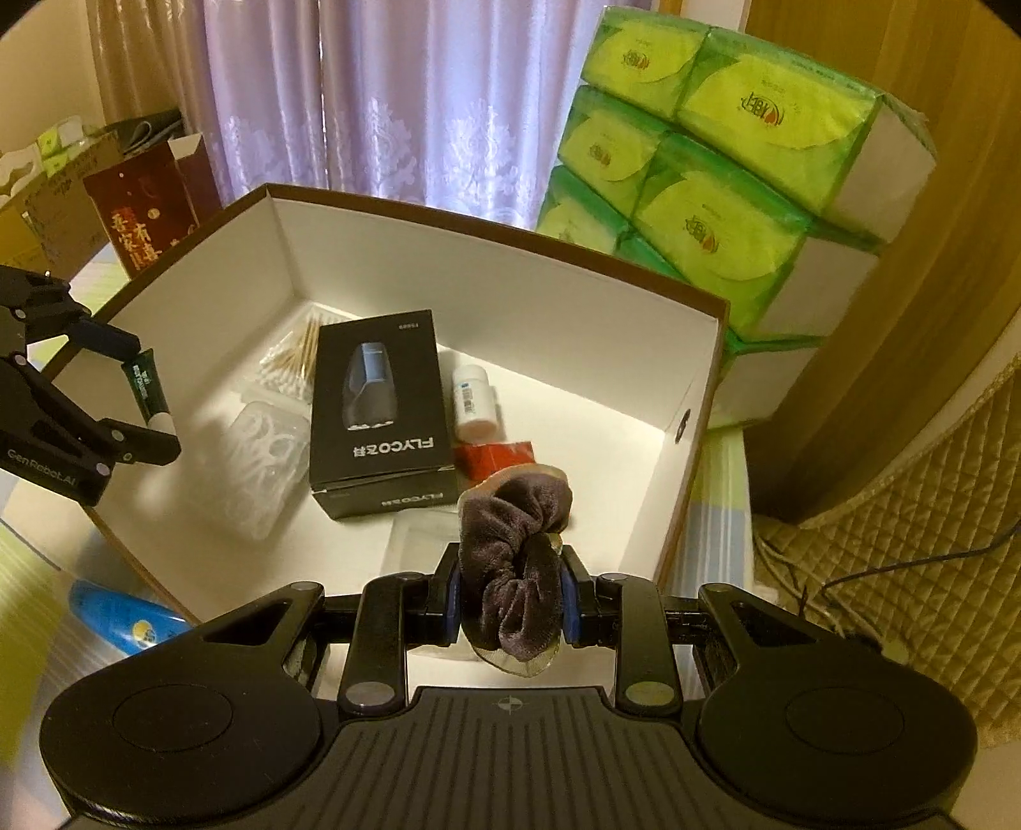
I'd like to know the width of the dark velvet scrunchie.
a. 25 millimeters
b. 14 millimeters
a
Compute the depth of the dark velvet scrunchie in camera coordinates.
a. 111 millimeters
b. 64 millimeters
a
Range to the black carton?
a. 248 millimeters
b. 132 millimeters
c. 70 millimeters
d. 468 millimeters
a
Straight-line distance, the black carton near (381, 453) to the dark velvet scrunchie near (512, 606)?
a. 76 millimeters
b. 158 millimeters
c. 36 millimeters
b
